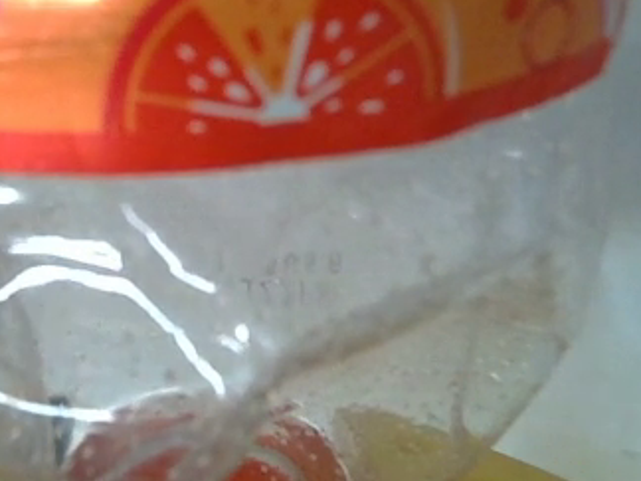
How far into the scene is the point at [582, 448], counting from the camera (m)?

About 0.197m

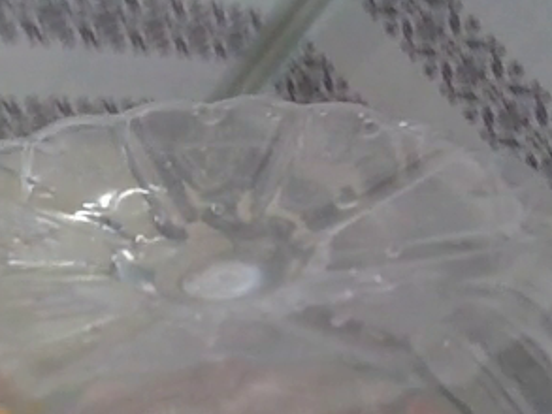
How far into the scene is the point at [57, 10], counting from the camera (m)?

About 0.601m

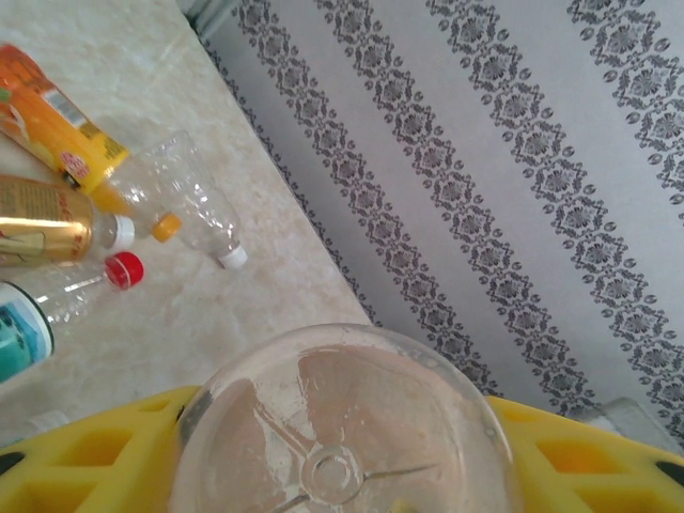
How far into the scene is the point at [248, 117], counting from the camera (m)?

About 0.759m

